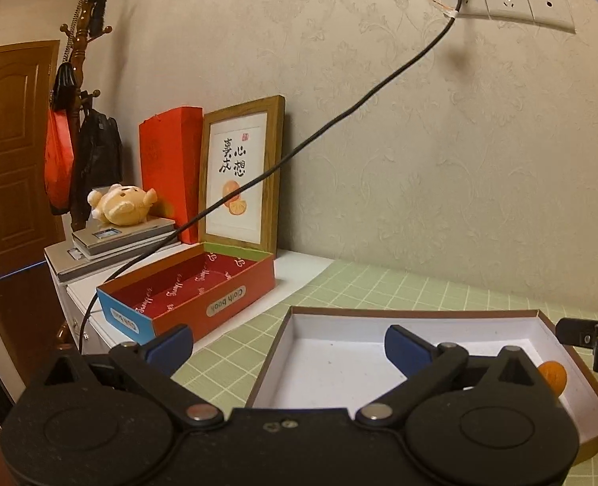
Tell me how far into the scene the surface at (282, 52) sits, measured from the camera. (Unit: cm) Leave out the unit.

56.6

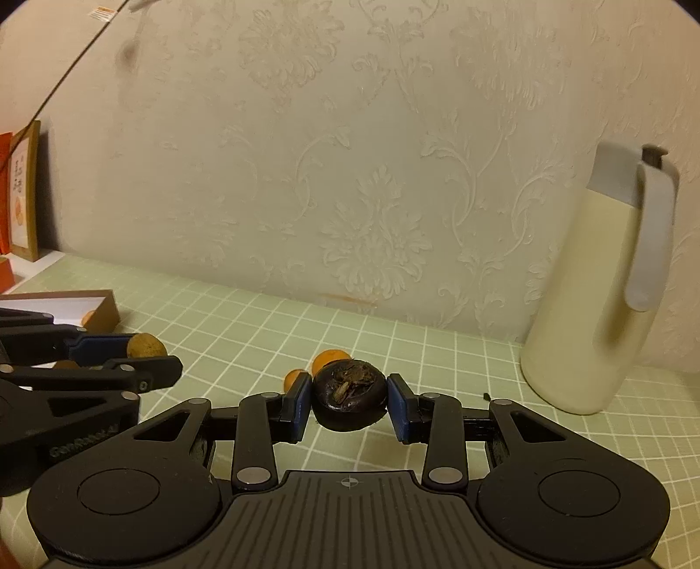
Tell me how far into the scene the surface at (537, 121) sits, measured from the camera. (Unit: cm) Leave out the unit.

28.1

